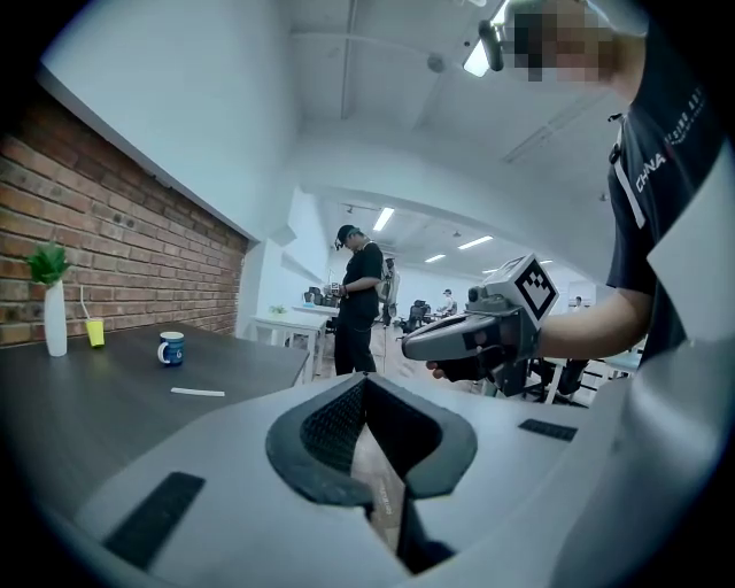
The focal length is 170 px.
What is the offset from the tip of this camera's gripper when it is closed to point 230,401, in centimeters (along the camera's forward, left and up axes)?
(20.0, 33.4, -21.7)

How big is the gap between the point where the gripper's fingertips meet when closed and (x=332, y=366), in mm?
2587

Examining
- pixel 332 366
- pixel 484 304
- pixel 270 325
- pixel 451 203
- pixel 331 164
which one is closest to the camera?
pixel 484 304

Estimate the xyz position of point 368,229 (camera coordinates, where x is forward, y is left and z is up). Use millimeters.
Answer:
(4614, -63, 1653)

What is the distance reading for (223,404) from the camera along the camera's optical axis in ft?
0.948

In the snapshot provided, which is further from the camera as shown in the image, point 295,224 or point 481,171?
point 481,171

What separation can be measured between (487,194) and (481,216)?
398 millimetres

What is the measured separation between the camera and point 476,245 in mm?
4076

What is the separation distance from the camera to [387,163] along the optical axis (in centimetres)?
171.5

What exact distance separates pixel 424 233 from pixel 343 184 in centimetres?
326.8

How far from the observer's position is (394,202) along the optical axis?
1.833 metres

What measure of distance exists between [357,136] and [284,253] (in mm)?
1763

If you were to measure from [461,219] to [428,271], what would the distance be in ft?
8.901

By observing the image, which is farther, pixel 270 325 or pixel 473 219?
pixel 473 219

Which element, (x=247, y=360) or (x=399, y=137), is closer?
(x=247, y=360)

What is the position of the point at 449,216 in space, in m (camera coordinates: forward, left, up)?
(1.914, -1.026, 0.892)

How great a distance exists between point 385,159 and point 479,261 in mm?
4052

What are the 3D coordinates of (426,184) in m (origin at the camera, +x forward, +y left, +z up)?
(1.776, -0.706, 1.219)

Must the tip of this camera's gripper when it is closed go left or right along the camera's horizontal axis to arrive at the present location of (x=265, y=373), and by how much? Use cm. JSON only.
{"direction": "left", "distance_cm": 33.7}

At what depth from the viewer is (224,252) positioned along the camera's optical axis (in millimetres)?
1098

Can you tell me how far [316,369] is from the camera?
2166mm

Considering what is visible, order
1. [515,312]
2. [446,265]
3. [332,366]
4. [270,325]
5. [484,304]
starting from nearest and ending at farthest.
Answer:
[515,312], [484,304], [270,325], [332,366], [446,265]

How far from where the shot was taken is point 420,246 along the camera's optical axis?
4.551m

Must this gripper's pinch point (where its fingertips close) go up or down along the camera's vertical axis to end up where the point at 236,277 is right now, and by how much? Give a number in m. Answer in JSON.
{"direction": "up", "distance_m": 0.156}

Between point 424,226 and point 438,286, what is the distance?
1.638 metres

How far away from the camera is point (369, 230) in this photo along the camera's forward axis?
466.2cm

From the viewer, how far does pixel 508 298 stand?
0.159 meters
